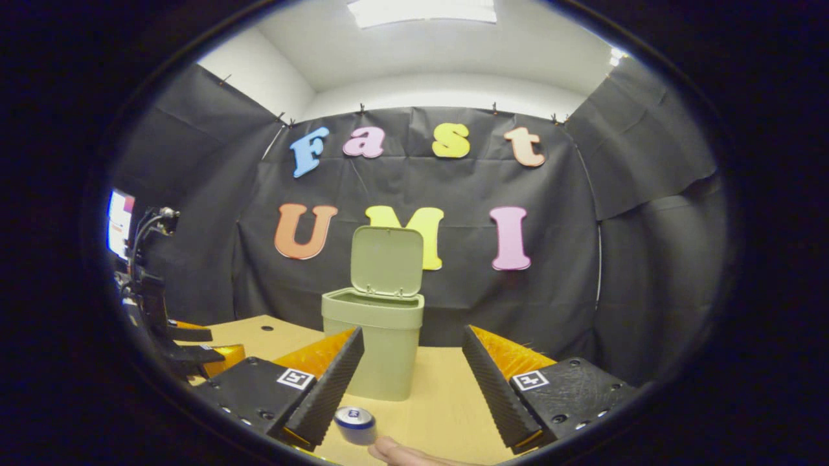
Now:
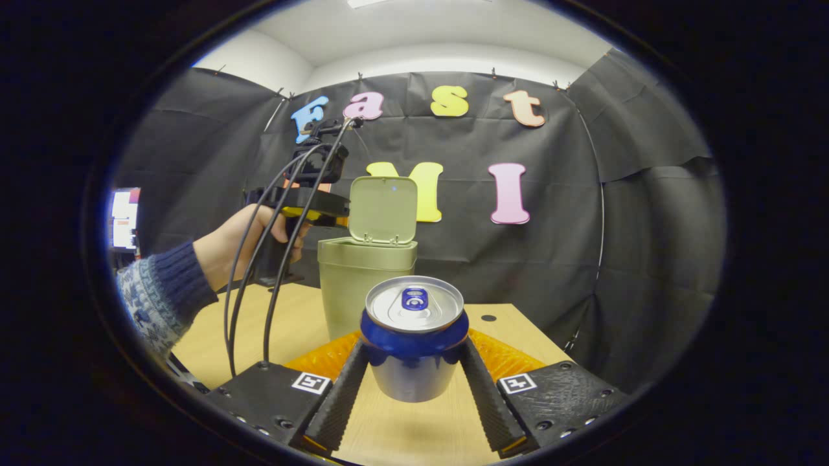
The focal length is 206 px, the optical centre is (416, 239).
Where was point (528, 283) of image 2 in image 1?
[528, 325]
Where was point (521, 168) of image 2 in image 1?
[522, 212]
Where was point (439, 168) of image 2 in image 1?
[440, 214]
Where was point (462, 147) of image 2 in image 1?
[463, 190]
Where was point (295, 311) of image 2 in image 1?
hidden
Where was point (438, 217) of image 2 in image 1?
[438, 265]
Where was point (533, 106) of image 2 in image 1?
[533, 144]
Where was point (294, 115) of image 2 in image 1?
[293, 145]
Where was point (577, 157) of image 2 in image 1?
[576, 196]
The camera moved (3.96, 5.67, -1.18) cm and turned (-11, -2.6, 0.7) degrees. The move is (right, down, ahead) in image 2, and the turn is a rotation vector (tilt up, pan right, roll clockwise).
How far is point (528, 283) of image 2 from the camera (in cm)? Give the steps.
In image 1: (528, 325)
Lens distortion: too large to triangulate
Depth by eye ≈ 78.4 cm
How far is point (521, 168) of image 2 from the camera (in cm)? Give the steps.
In image 1: (522, 212)
Lens distortion: too large to triangulate
Depth by eye ≈ 76.3 cm
